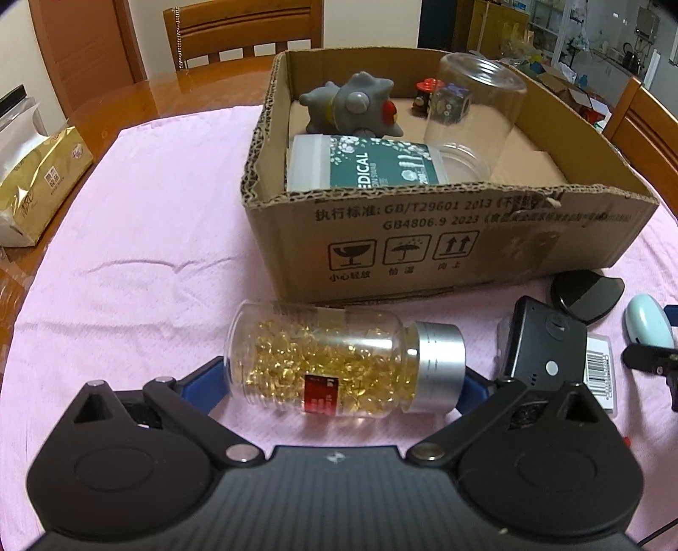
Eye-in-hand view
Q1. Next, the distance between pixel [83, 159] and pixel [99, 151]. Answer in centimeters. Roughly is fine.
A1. About 4 centimeters.

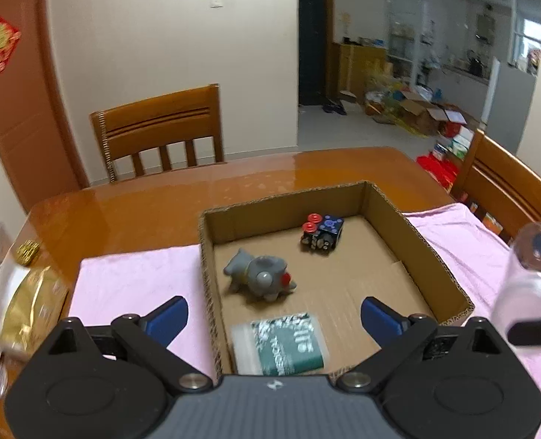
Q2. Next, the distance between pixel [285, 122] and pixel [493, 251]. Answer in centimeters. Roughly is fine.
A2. About 190 centimeters.

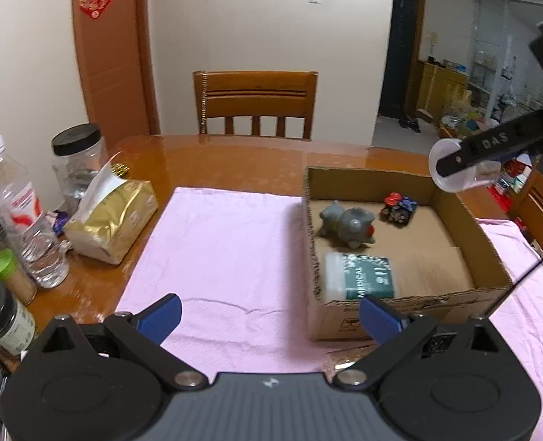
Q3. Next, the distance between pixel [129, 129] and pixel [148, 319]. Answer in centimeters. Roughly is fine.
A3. About 198 centimeters.

